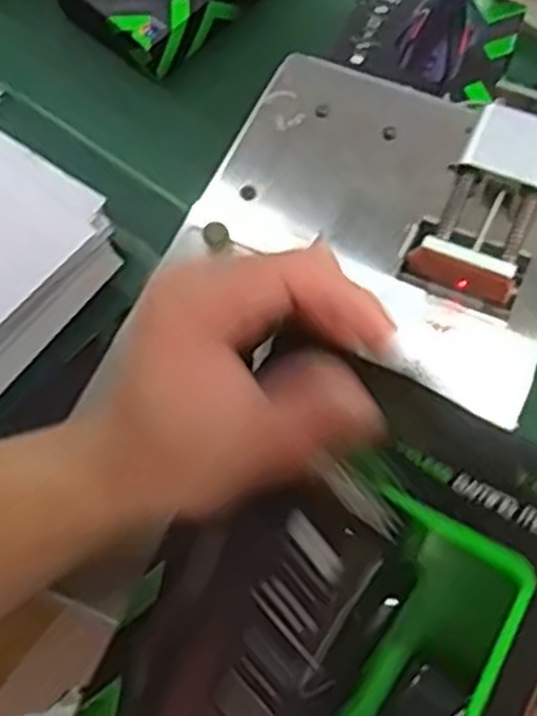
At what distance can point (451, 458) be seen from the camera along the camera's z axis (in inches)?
12.72

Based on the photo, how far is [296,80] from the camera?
0.52 meters

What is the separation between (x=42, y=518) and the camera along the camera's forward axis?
32.3cm

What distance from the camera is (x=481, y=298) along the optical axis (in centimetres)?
44.3

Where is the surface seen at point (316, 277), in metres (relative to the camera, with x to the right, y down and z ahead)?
(0.016, -0.026, 0.270)

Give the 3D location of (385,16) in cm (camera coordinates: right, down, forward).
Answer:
(11.1, -32.6, 76.6)

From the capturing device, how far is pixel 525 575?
29.8 centimetres

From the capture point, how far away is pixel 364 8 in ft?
2.53

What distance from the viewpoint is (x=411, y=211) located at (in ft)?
1.56

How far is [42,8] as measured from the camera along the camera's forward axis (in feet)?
3.25

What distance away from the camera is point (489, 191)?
462 millimetres
